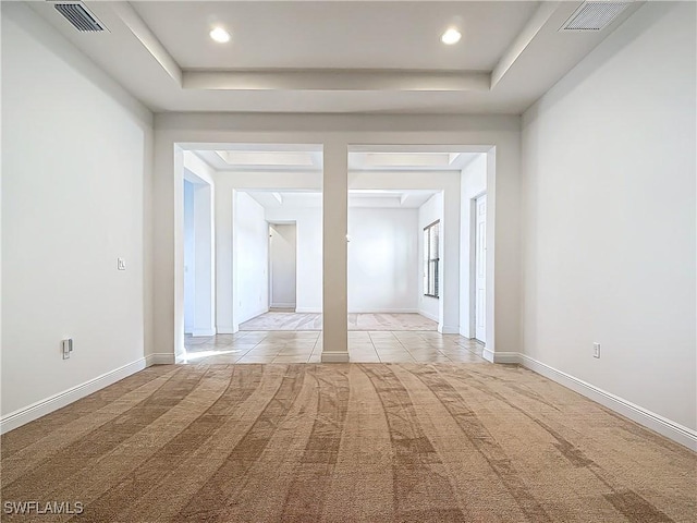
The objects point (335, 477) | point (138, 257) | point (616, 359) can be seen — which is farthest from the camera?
point (138, 257)

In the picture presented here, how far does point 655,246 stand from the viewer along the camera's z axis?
2.58m

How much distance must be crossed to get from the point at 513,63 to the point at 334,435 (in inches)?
127

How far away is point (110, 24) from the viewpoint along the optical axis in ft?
9.54

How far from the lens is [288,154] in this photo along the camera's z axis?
22.0 ft

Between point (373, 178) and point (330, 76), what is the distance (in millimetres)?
3192

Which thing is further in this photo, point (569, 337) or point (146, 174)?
point (146, 174)

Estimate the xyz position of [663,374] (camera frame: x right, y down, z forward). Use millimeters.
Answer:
(1910, 683, 2500)

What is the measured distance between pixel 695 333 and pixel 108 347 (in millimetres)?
4291

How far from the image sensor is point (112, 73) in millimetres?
3639

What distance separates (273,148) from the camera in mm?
4750

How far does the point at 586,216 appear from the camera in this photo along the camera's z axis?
334cm

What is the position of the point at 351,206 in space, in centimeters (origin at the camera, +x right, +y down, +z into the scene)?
(7, -146, 1098)

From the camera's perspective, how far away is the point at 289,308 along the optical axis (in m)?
11.8

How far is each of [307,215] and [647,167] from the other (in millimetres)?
8957

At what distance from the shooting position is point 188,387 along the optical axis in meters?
3.58

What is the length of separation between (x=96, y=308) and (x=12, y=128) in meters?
1.51

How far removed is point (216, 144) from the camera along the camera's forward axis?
4641 mm

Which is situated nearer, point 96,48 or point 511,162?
point 96,48

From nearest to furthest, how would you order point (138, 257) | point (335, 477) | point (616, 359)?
point (335, 477) → point (616, 359) → point (138, 257)

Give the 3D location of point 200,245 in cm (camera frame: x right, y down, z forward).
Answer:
(-239, -26, 669)

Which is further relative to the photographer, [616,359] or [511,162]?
[511,162]

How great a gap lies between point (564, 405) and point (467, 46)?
299cm
